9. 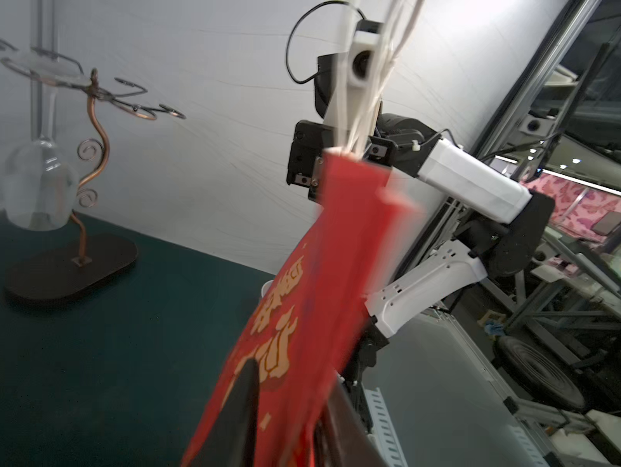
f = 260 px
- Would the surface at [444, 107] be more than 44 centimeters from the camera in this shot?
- yep
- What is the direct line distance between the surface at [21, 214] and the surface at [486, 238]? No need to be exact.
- Around 66 centimeters.
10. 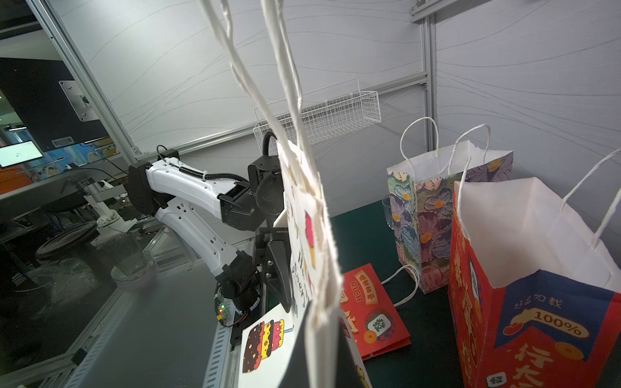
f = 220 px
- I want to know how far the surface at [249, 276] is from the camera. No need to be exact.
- I'd estimate 55 centimeters.
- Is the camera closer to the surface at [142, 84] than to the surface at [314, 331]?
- nope
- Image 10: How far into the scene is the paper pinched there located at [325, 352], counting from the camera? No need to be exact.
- Estimated at 6 centimeters.
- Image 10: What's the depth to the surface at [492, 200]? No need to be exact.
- Roughly 35 centimeters.
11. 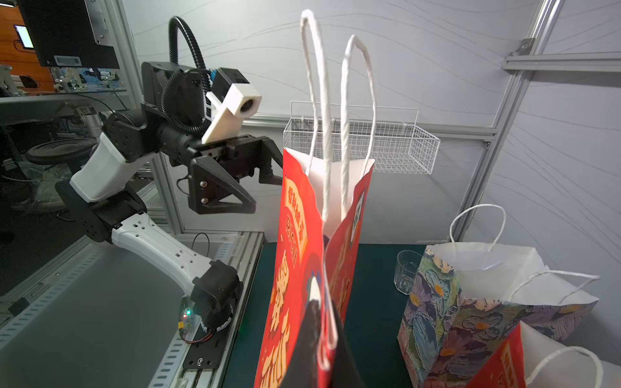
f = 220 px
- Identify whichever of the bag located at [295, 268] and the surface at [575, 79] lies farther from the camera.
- My answer is the surface at [575, 79].
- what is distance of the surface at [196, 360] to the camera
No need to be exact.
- About 45 centimeters.
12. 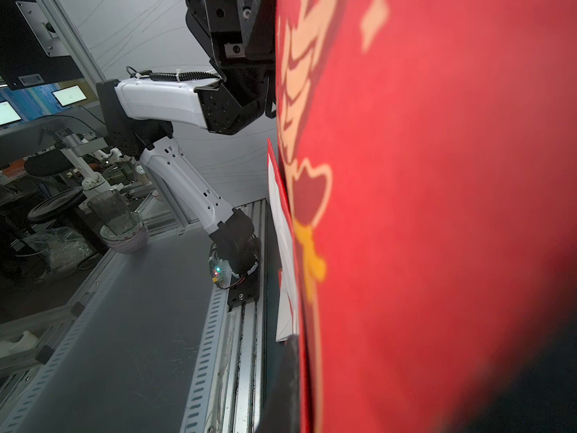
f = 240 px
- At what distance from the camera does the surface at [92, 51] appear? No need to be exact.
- Roughly 63 centimeters.
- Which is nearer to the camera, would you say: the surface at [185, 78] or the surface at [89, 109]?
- That would be the surface at [185, 78].
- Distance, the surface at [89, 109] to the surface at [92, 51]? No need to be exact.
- It comes to 23 centimeters.
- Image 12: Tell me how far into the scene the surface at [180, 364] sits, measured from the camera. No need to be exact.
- Close to 47 centimeters.
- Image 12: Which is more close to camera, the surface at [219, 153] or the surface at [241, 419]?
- Looks like the surface at [241, 419].
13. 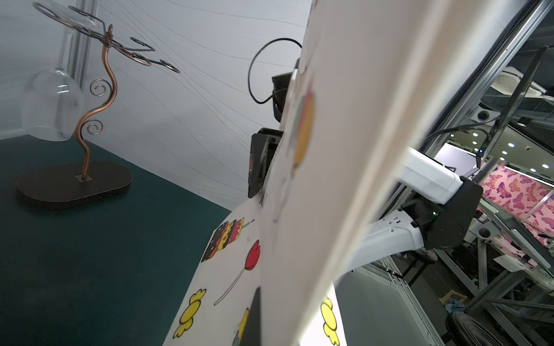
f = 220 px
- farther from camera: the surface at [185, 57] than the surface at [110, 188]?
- yep
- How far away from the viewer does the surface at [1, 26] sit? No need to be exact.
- Looks like 43 centimeters.
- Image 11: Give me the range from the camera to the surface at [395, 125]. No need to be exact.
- The surface at [395, 125] sits about 64 centimeters away.
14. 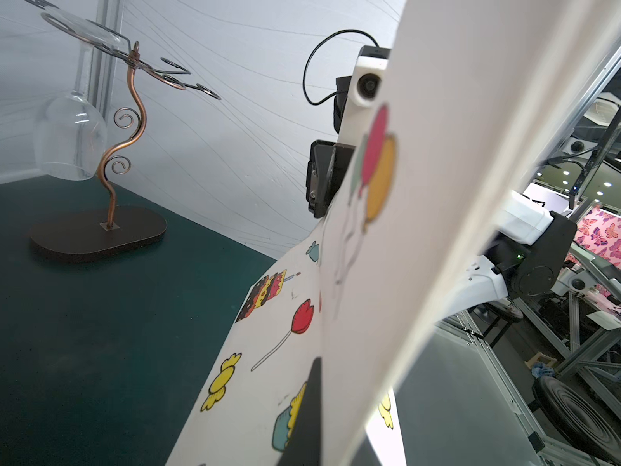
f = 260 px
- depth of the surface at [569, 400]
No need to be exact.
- Somewhere near 105 centimeters.
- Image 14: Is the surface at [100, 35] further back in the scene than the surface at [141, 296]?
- nope
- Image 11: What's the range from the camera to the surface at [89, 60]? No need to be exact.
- About 59 centimeters.
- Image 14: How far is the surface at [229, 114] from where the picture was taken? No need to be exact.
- It's about 65 centimeters away.
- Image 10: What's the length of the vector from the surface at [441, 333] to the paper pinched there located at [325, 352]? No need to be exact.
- Roughly 50 centimeters.
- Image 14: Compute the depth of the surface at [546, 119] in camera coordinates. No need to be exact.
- It's about 4 centimeters away.
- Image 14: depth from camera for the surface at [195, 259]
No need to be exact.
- Roughly 59 centimeters from the viewpoint.
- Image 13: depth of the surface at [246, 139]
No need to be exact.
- 69 centimeters or so.
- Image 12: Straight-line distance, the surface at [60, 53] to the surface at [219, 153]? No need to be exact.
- Somewhere around 47 centimeters.
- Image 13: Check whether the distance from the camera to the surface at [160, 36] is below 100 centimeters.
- yep
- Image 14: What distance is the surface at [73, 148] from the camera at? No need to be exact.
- Its depth is about 36 centimeters.
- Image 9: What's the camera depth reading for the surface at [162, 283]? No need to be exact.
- Estimated at 53 centimeters.
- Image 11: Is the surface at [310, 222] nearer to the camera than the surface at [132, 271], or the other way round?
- That would be the surface at [310, 222].
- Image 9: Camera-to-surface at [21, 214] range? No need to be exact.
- The camera is 28 centimeters from the surface at [21, 214].
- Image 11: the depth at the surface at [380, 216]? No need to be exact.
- Close to 78 centimeters.
